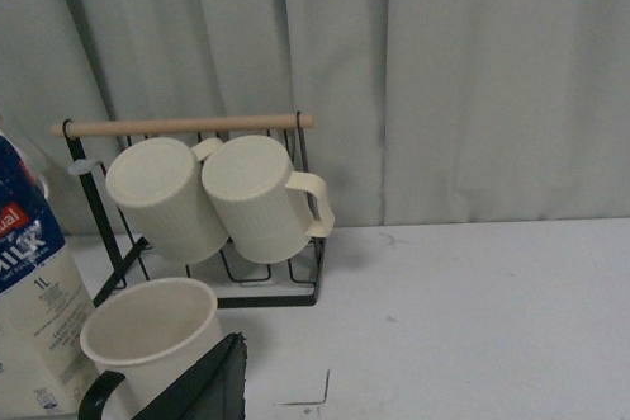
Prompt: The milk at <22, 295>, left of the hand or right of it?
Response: Left.

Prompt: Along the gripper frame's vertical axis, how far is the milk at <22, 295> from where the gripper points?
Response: Down 5.4 in.

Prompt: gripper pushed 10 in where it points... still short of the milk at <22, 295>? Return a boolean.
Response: False

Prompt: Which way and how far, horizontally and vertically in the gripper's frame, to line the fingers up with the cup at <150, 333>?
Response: Left 8.2 in; down 8.6 in.

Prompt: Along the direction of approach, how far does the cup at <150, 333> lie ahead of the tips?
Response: About 9.4 in.

